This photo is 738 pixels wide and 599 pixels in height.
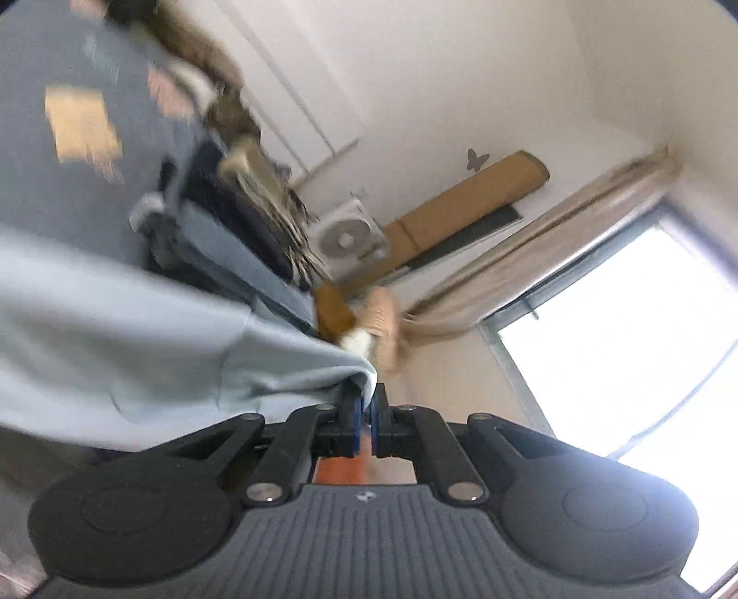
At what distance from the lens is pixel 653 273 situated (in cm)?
117.8

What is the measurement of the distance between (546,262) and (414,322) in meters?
0.604

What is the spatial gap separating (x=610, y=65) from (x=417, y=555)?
2430 millimetres

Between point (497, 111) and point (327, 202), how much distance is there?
1109mm

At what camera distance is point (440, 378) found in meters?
1.366

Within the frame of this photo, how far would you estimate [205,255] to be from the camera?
41.3 centimetres

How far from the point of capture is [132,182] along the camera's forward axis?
0.475 m

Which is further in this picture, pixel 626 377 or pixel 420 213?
pixel 420 213

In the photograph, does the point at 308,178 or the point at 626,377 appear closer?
the point at 626,377

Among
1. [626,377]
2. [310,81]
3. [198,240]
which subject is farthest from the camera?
[310,81]

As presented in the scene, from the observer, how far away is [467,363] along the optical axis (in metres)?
1.345

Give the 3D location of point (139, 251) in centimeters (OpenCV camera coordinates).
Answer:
(-33.4, -8.6, 42.4)

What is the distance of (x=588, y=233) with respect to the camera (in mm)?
1205

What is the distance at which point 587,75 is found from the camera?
147.4cm

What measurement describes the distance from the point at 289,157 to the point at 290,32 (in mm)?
620

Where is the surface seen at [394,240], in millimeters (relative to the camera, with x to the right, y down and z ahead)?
(147, -355, 1731)

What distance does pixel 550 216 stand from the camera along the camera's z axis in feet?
4.205

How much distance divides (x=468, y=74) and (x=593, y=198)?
899 mm

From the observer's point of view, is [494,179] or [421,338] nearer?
[421,338]

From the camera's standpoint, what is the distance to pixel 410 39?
4.114 feet

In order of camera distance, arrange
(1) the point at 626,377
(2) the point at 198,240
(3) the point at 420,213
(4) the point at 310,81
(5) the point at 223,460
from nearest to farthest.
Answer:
1. (5) the point at 223,460
2. (2) the point at 198,240
3. (1) the point at 626,377
4. (4) the point at 310,81
5. (3) the point at 420,213

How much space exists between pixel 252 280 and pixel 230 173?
16.4 centimetres

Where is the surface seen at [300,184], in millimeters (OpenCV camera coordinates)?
(-321, -623, 1614)
